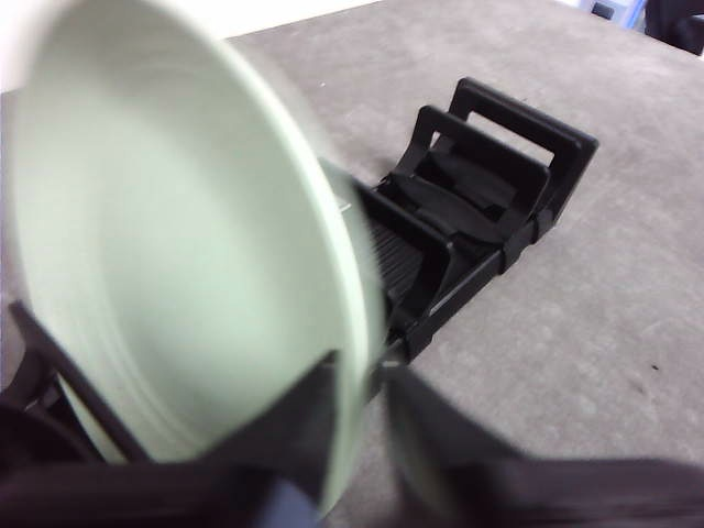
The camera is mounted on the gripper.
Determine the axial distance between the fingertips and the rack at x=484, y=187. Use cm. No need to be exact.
26 centimeters.
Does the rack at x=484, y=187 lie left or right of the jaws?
Right.
